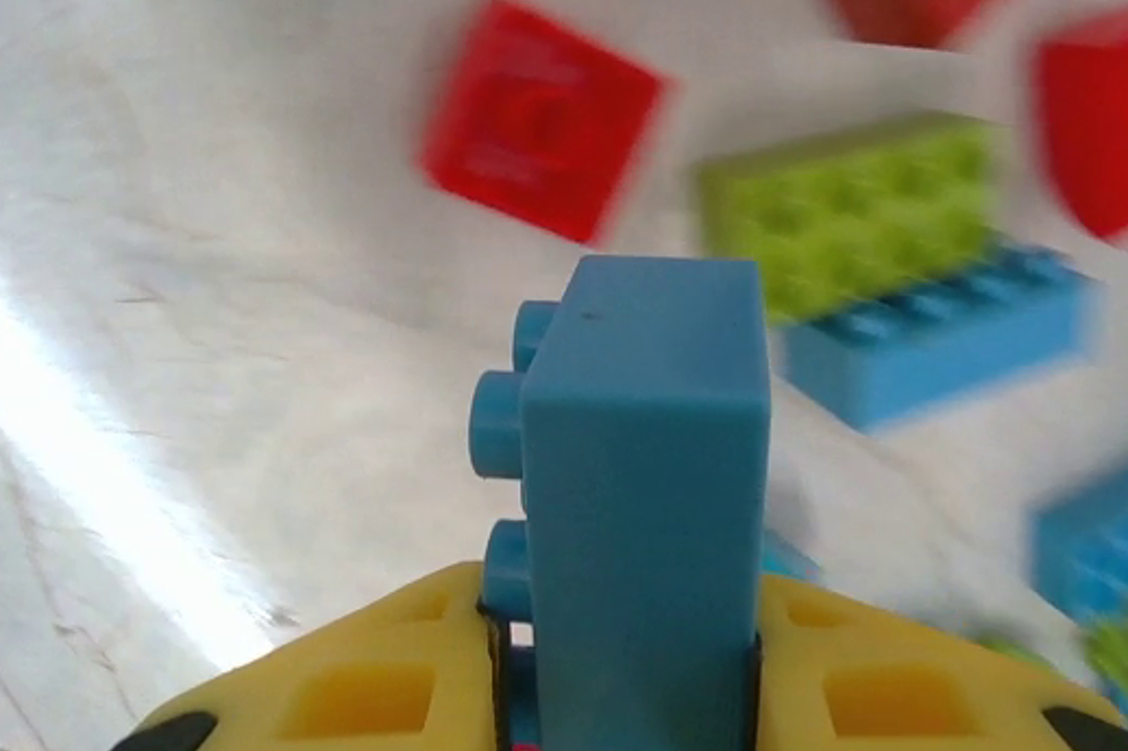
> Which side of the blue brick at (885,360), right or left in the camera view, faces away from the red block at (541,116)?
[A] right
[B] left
[A] right
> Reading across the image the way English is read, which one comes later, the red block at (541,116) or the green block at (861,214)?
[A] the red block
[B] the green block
[B] the green block
